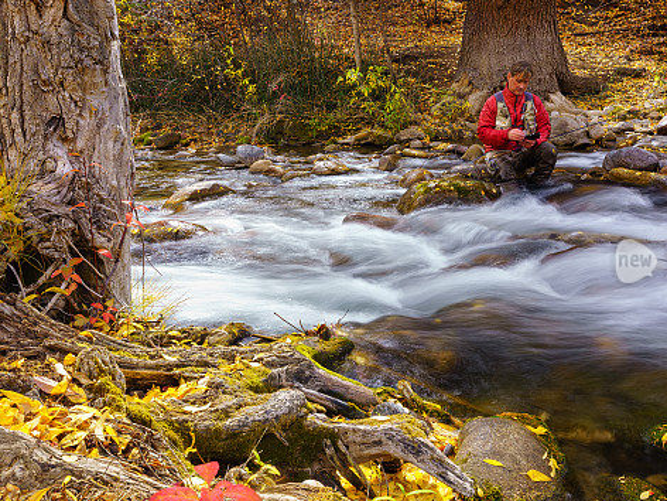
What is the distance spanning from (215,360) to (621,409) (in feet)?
7.96

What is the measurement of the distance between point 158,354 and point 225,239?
4048 millimetres

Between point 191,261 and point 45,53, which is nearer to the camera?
point 45,53

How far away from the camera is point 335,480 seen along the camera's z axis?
2292 millimetres

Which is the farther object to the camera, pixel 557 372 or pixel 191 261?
pixel 191 261

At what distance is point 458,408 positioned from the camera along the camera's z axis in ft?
12.1

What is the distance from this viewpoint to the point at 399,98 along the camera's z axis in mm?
11165

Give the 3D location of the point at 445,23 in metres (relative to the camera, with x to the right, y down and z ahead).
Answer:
(3.06, -6.14, 17.18)

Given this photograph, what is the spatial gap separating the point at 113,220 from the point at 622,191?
6.40 metres

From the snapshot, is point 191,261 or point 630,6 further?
point 630,6

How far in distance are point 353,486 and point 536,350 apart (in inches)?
102

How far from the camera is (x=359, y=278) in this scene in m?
5.93

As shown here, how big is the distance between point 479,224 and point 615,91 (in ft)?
23.8

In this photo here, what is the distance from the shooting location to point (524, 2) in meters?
11.5

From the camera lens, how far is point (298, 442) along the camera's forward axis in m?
2.31

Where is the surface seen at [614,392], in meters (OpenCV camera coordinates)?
(1.75, 0.89, 3.87)

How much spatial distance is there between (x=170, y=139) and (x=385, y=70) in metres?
4.23

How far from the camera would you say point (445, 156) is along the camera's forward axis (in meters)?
10.1

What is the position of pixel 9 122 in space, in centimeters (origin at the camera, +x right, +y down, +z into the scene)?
(-155, -61, 313)

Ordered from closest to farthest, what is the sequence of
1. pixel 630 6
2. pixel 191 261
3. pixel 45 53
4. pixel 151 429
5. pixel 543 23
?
pixel 151 429
pixel 45 53
pixel 191 261
pixel 543 23
pixel 630 6

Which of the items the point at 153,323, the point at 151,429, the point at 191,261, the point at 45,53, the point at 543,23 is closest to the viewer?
the point at 151,429

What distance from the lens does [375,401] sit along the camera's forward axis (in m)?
2.97

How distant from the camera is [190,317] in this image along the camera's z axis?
462cm
